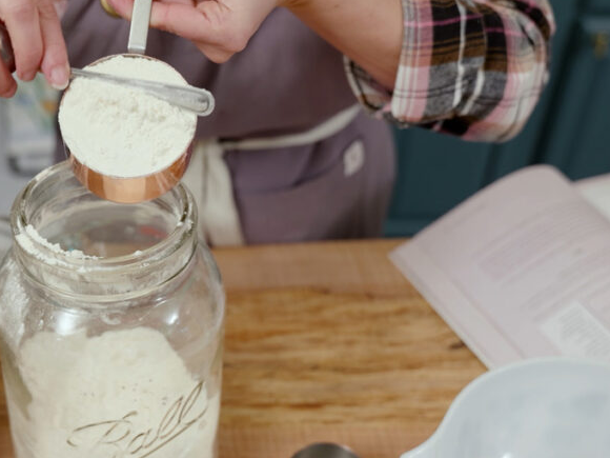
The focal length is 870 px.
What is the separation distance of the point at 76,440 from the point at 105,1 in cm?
34

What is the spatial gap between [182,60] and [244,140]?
0.15 metres

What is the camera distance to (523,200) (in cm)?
104

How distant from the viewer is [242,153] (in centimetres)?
112

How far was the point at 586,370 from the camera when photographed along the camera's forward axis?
2.48 feet

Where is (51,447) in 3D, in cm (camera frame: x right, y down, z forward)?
(-19, 16, 63)

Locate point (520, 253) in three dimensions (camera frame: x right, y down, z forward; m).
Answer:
(0.24, 0.03, 0.99)

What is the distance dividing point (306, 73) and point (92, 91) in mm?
486

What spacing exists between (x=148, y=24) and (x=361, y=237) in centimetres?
70

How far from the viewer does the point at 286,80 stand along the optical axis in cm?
104

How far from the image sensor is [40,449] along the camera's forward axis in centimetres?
64

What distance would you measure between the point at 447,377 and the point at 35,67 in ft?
1.61

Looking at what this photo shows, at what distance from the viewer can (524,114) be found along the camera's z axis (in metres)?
1.00

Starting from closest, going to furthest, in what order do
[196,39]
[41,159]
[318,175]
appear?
1. [196,39]
2. [318,175]
3. [41,159]

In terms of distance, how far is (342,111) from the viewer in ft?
3.79

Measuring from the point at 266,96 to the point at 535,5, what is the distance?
314 millimetres

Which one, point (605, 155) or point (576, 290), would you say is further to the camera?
point (605, 155)

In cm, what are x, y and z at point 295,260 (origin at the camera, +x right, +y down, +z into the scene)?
(-1, 4, 98)

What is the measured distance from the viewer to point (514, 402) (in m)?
0.76

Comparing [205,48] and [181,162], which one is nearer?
[181,162]

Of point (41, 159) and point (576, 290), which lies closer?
point (576, 290)

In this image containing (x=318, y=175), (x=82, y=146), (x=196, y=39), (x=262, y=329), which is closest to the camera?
(x=82, y=146)

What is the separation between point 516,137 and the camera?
85.9 inches
